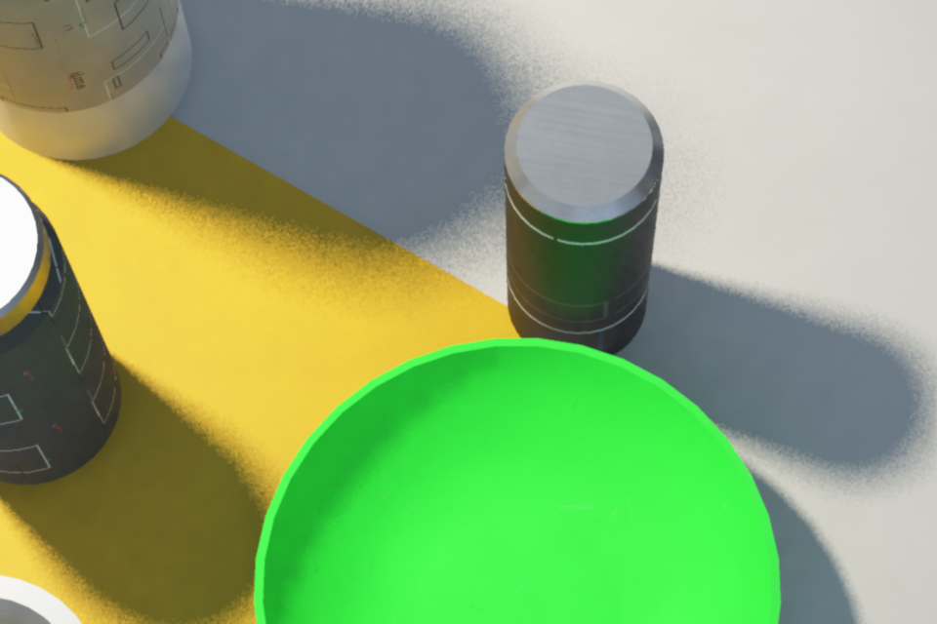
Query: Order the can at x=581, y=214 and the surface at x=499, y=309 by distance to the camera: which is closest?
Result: the can at x=581, y=214
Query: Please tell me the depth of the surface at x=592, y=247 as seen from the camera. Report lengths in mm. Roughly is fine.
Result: roughly 773 mm
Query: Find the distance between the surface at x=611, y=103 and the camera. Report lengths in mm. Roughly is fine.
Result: roughly 767 mm
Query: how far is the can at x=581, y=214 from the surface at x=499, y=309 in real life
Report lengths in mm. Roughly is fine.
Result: roughly 137 mm
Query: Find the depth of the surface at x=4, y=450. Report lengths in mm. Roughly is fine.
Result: roughly 821 mm
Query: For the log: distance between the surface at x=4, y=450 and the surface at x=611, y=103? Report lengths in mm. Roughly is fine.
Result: roughly 249 mm
